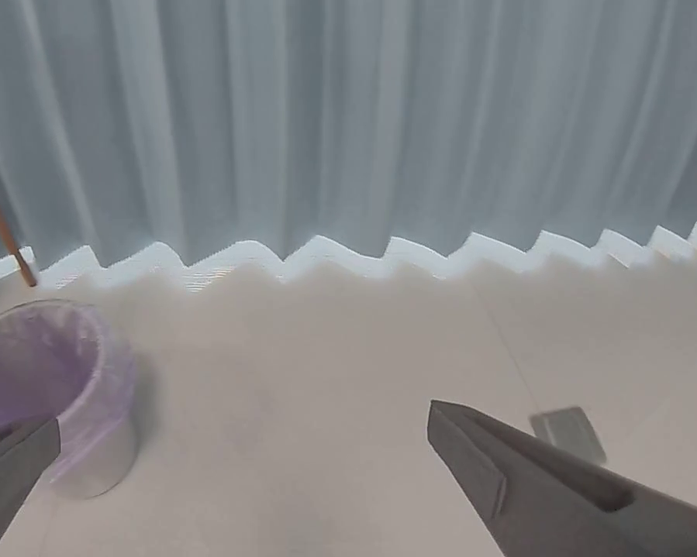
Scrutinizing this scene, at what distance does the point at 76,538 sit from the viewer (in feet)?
1.450

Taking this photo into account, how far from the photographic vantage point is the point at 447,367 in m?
0.772

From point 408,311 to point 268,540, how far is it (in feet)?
1.708

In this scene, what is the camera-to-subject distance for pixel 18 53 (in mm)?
505

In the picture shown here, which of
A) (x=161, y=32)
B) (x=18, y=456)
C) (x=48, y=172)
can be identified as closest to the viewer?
(x=18, y=456)

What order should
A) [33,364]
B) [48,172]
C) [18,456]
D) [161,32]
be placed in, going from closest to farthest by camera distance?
[18,456] < [33,364] < [161,32] < [48,172]

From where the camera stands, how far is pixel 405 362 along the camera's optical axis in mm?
773

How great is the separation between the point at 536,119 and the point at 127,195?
2.990 feet

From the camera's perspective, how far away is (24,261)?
74.2cm

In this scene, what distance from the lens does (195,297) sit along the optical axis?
845mm

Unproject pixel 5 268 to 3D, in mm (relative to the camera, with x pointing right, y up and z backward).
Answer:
(-896, 0, -812)

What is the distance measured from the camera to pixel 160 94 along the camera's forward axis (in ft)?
1.992

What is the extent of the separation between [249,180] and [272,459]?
0.559 meters

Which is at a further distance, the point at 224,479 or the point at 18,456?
the point at 224,479

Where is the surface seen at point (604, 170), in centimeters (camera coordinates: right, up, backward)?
(63.5, 23.7, -90.9)

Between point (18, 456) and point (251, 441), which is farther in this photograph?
point (251, 441)

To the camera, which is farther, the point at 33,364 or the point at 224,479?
the point at 224,479

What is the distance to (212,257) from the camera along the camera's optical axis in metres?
0.955

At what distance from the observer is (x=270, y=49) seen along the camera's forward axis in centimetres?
62.6

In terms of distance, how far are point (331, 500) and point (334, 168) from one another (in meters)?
0.635

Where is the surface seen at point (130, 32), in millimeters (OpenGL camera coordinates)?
(-366, 431, -548)

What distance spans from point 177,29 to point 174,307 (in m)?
0.565

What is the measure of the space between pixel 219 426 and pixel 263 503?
0.485 ft
